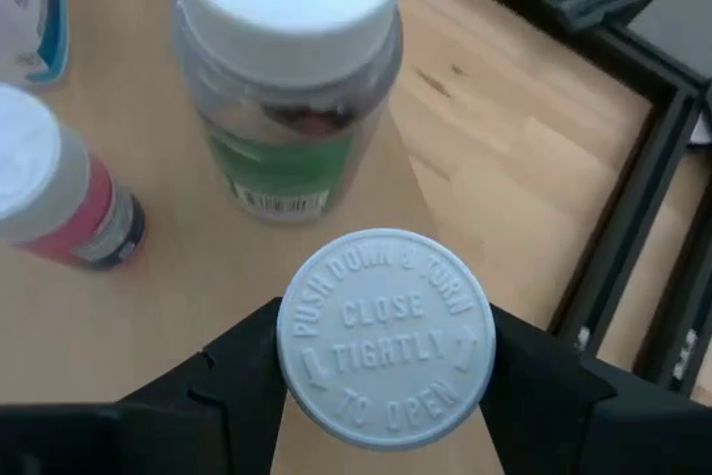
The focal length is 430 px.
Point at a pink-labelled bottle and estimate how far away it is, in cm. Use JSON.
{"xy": [17, 184], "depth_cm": 10.9}
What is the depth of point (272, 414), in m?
0.084
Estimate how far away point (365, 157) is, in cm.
20.6
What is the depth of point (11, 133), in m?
0.111
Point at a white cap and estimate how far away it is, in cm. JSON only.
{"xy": [386, 334], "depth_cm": 8.6}
